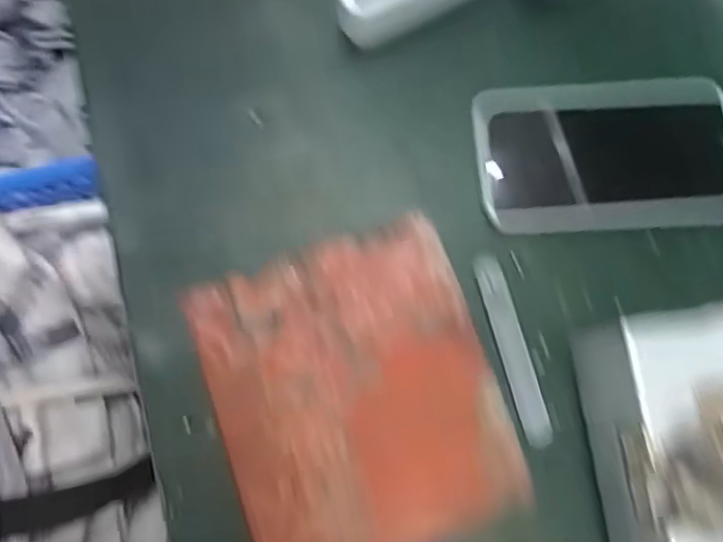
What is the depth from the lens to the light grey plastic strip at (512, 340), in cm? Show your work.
Edges: (484, 254), (543, 448)
True size parallel to the image plane ≈ 10.9 cm
Size in the image = sqrt((543 - 484)^2 + (448 - 254)^2) = 203 px
Focal length ≈ 680 px
Depth = focal length * true size / size in the image = 680 * 10.9 / 203 = 36.5 cm
